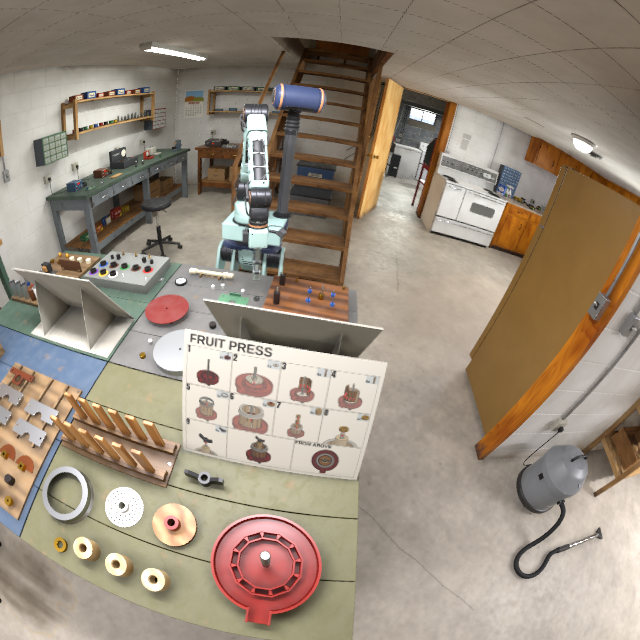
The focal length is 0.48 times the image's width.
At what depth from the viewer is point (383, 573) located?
107.6 cm

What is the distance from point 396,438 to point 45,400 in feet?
5.686

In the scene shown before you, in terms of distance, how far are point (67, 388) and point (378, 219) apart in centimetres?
454.7

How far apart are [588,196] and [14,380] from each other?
2504 mm

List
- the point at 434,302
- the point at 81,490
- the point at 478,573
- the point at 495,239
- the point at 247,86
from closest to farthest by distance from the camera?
1. the point at 81,490
2. the point at 478,573
3. the point at 434,302
4. the point at 247,86
5. the point at 495,239

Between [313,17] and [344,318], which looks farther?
[313,17]

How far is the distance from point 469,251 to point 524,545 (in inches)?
159.34

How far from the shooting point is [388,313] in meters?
2.649

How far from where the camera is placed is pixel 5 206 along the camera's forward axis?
1525 mm

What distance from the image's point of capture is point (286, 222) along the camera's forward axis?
137.7 cm

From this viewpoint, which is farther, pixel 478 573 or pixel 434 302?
pixel 434 302

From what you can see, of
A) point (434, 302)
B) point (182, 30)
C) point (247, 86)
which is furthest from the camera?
point (247, 86)

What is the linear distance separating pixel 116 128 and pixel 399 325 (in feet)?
13.563

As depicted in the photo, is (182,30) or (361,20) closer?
(361,20)

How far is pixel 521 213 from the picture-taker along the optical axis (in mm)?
4034

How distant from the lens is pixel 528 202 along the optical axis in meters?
4.463

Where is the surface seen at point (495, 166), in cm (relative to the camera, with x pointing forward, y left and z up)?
(417.9, -302.2, 264.3)

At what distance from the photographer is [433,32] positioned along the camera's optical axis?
40.64 inches

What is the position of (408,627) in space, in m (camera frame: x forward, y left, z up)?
(0.847, -0.409, -1.420)

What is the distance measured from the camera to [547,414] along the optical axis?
1292 millimetres

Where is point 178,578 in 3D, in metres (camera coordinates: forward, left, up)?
(0.407, 0.284, -0.518)

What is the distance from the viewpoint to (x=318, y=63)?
3.122 m

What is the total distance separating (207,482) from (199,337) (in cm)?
32.1
